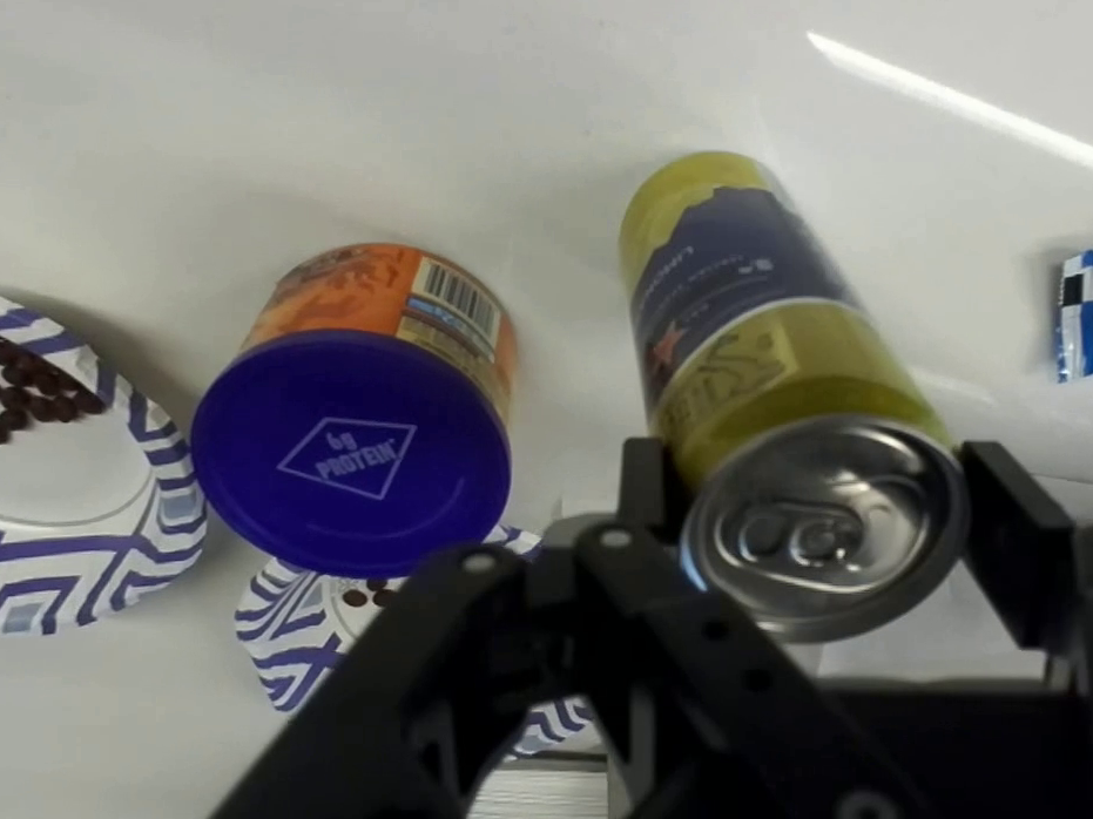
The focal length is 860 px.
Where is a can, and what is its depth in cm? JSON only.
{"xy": [349, 439], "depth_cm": 24.0}
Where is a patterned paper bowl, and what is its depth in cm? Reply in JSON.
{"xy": [52, 521], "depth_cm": 32.7}
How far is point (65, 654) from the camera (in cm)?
37.4
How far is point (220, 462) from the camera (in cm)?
24.0
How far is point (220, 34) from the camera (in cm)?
23.5
